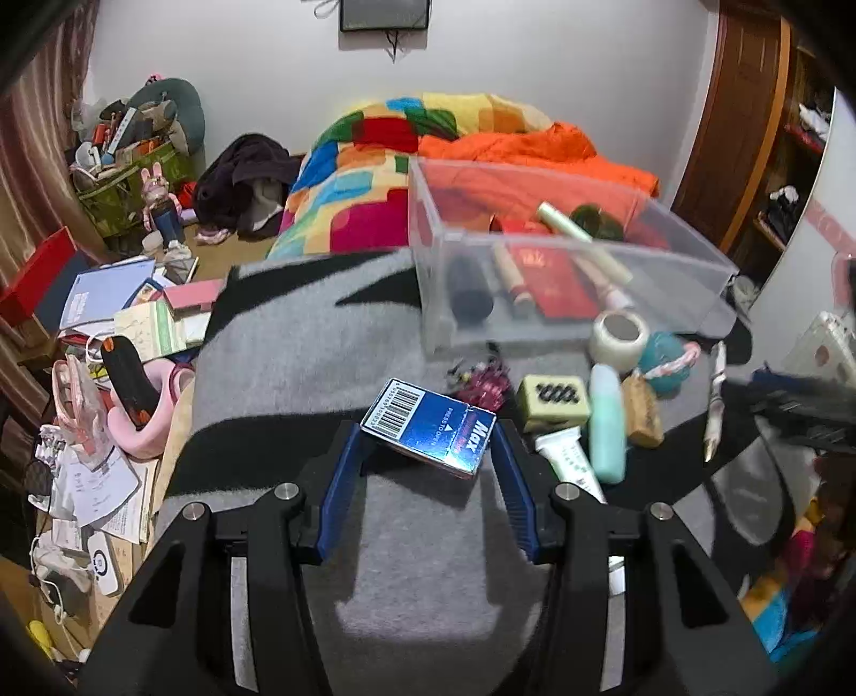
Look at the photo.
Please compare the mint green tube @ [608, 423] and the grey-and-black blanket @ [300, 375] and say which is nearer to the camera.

the mint green tube

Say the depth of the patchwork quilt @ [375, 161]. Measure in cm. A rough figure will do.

62 cm

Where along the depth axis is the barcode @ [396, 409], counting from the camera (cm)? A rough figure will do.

12 cm

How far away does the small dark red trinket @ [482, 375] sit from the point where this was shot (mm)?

177 mm

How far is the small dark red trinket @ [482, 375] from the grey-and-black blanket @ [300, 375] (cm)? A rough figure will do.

10 cm

